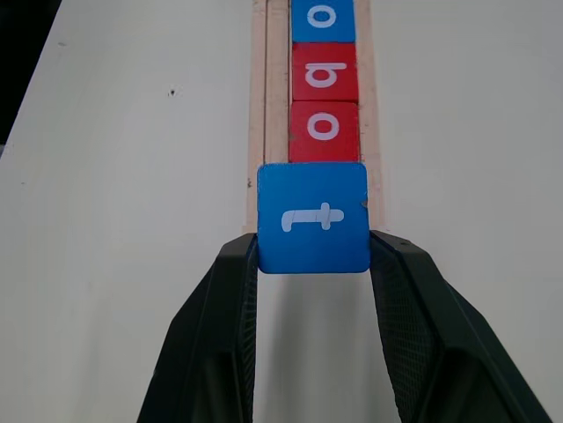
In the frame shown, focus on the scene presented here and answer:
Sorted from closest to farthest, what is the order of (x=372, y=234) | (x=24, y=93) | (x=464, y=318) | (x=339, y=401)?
1. (x=464, y=318)
2. (x=372, y=234)
3. (x=339, y=401)
4. (x=24, y=93)

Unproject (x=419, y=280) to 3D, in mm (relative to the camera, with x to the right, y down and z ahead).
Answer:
(28, 14, 70)

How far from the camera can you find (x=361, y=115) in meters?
0.122

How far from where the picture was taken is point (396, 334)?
0.076 metres

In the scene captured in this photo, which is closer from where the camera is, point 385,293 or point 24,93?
point 385,293

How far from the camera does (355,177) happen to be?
9.9 centimetres

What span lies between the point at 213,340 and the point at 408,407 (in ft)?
0.143

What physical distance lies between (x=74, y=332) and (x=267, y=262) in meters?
0.133

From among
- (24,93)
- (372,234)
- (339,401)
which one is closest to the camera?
(372,234)

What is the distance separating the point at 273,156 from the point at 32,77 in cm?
18.4

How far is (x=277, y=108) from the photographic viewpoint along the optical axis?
0.406 feet

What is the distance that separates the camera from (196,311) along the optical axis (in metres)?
0.067

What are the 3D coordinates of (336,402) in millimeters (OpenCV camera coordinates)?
(27, 88, 158)

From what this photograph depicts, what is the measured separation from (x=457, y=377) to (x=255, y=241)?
0.059 meters

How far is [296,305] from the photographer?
16.5cm

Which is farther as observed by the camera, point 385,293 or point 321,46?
point 321,46

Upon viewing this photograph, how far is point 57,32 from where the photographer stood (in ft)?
0.708

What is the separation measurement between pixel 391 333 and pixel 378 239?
0.025m

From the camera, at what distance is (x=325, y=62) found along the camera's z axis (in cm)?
12.2

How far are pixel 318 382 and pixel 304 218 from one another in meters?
0.100

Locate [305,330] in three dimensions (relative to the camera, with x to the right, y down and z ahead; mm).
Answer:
(13, 56, 164)

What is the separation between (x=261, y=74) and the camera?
12.8cm

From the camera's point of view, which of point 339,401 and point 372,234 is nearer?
point 372,234
